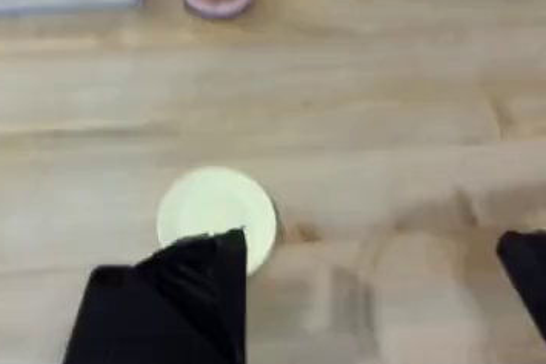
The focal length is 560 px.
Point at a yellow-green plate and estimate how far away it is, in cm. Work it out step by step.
Position in the image: (217, 209)
Edges: (164, 197), (279, 234)
Size in the image = √((279 − 164)² + (234 − 197)²) = 121 px
Actual size ≈ 11.9 cm
Depth = focal length × actual size / size in the image = 560 × 11.9 / 121 = 55.1 cm
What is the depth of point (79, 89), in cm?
57.2
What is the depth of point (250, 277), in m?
0.541
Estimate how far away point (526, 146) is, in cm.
59.2
